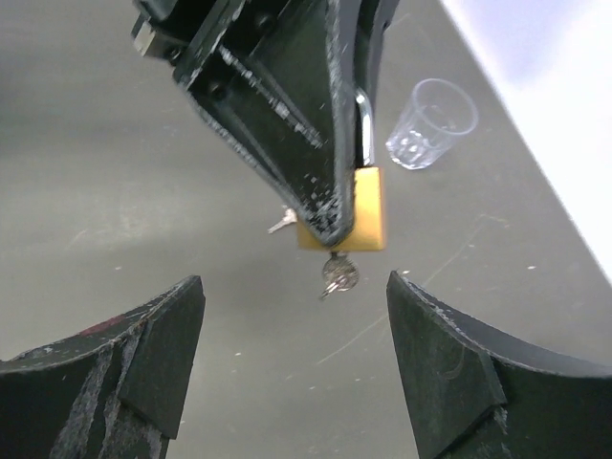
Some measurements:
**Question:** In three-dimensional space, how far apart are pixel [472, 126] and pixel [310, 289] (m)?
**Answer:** 0.268

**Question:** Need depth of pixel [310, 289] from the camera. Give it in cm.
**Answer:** 40.1

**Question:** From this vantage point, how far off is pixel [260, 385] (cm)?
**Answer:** 35.0

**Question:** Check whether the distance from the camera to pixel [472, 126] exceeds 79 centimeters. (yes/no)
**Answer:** no

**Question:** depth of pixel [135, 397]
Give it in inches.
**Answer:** 3.4

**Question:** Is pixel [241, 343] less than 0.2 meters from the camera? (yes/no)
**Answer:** no

